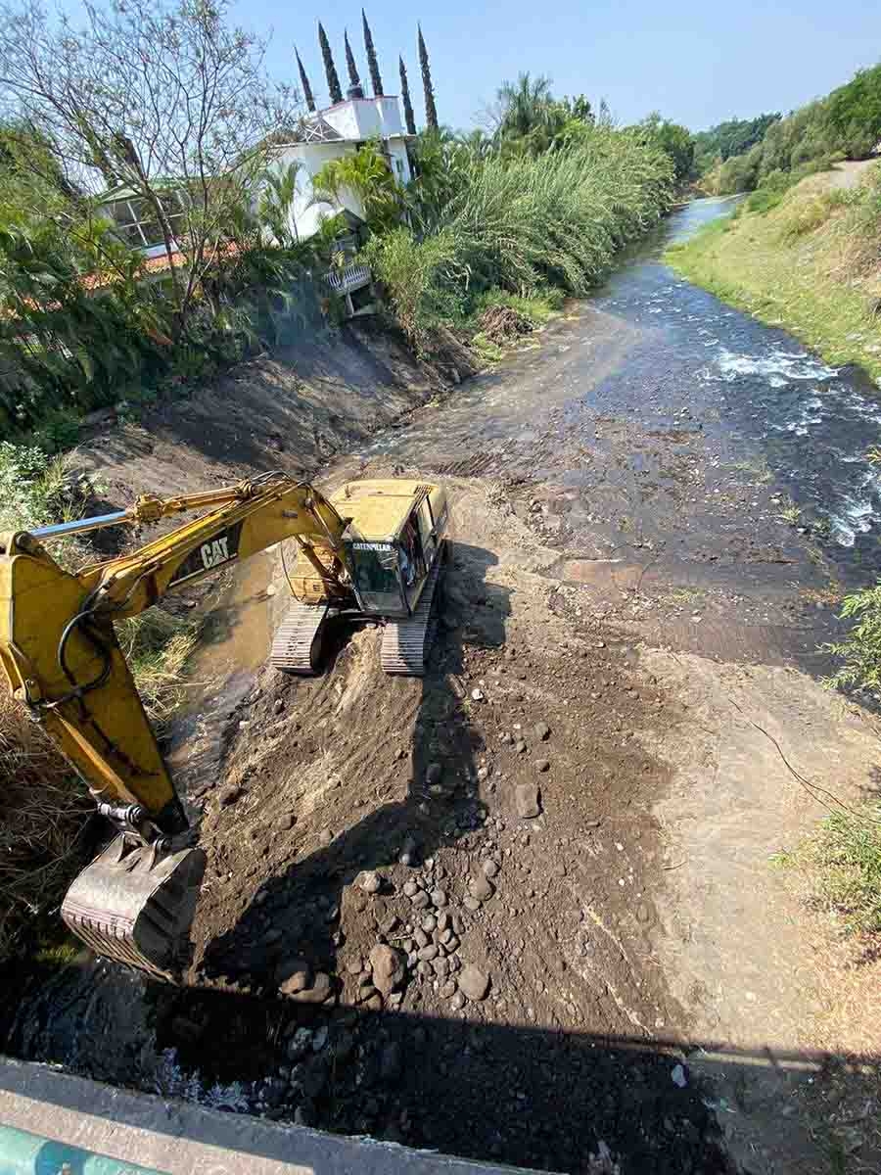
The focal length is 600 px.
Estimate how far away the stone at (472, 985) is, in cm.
499.2
